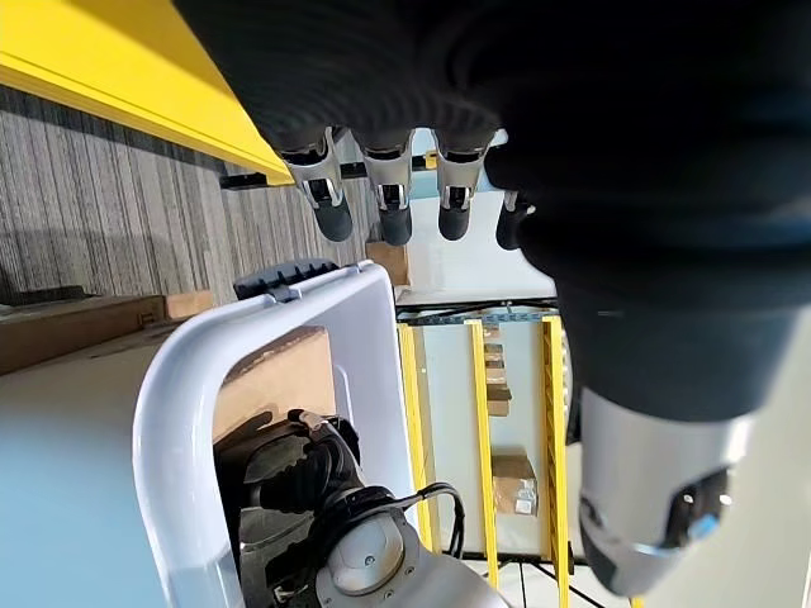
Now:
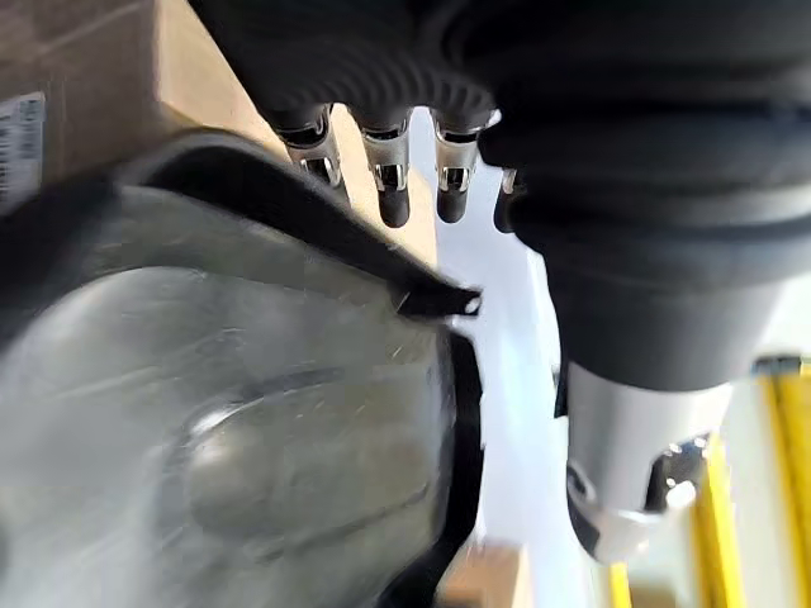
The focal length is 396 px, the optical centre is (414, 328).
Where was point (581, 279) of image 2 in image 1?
on the gripper
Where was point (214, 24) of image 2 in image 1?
on the gripper
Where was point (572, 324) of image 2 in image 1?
on the gripper
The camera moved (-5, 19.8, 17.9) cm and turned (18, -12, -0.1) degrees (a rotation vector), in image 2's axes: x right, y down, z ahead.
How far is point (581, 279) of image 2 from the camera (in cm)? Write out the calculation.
Match in image 1: it moves with the camera, so can't triangulate
Depth by eye: about 6.2 cm
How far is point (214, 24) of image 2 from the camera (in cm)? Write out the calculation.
Match in image 1: it moves with the camera, so can't triangulate
Depth by eye: about 6.8 cm
